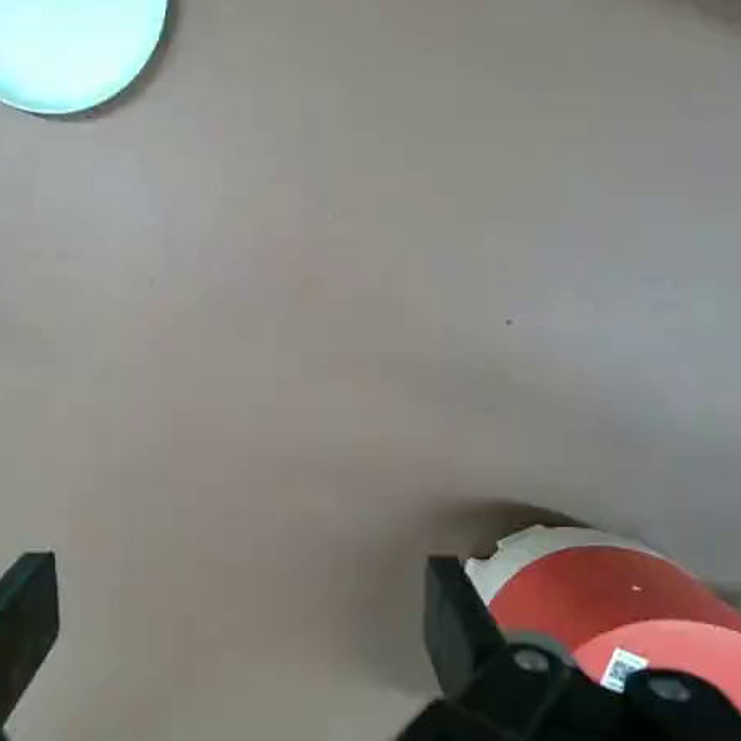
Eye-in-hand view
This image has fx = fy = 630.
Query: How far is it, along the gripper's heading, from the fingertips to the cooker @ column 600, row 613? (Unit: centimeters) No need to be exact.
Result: 22
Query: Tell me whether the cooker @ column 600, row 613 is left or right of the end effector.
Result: right
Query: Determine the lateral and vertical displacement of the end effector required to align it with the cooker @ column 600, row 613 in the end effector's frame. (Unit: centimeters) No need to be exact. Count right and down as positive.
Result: (21, 14)
